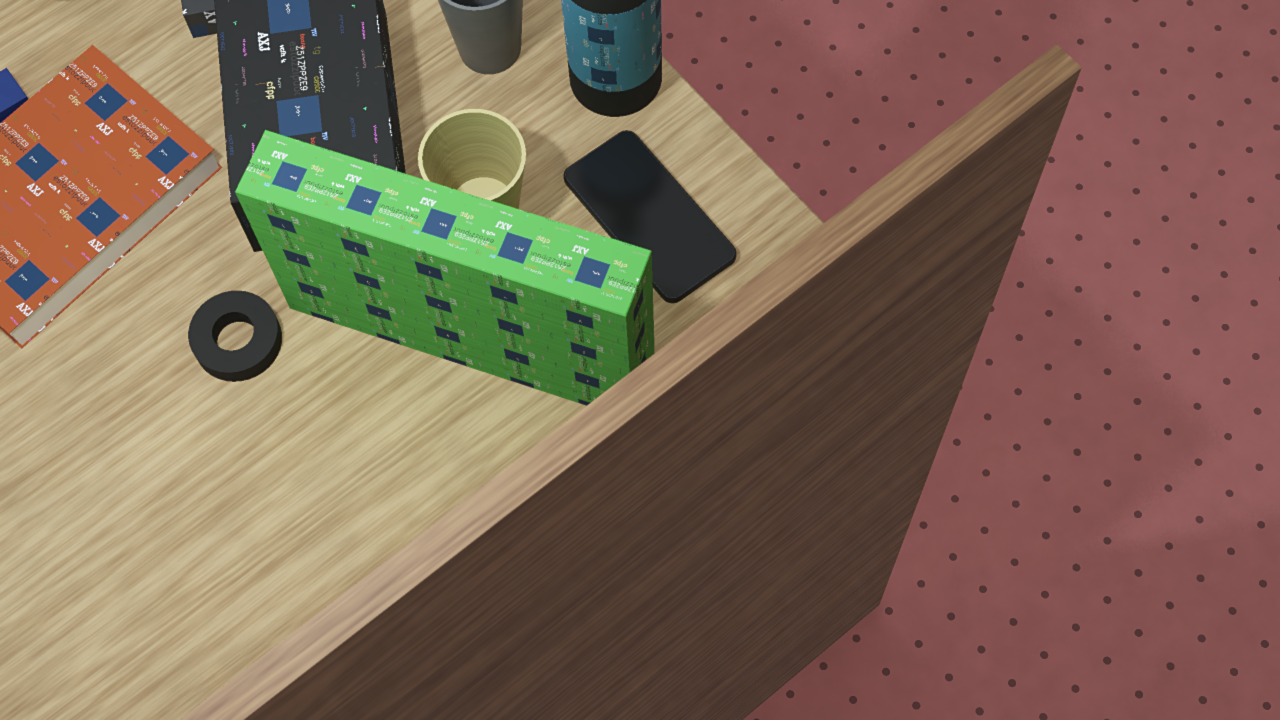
* **depth reading for the book at <85, 186>:** 4.8 ft
* **the box at <306, 81> camera distance:** 4.7 ft
* **depth excess of point <908, 703> over the cup at <475, 155>:** 1.9 ft
* **point <361, 5> vs point <658, 503> closest:** point <658, 503>
